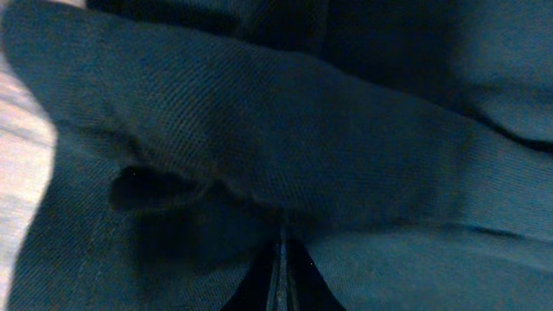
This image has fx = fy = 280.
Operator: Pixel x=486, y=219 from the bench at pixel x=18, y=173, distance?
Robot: They're about 152 millimetres apart.
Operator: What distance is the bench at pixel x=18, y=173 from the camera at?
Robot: Roughly 83 millimetres from the viewpoint.
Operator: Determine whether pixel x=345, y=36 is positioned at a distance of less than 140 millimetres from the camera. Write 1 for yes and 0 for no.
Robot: 1
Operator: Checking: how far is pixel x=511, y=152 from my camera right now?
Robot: Around 93 millimetres.
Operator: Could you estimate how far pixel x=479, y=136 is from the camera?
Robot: Its depth is about 91 millimetres.
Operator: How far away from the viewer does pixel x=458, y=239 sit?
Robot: Approximately 101 millimetres.
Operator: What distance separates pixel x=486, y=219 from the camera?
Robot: Estimated at 97 millimetres.
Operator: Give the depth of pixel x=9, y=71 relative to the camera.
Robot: Depth: 75 millimetres.
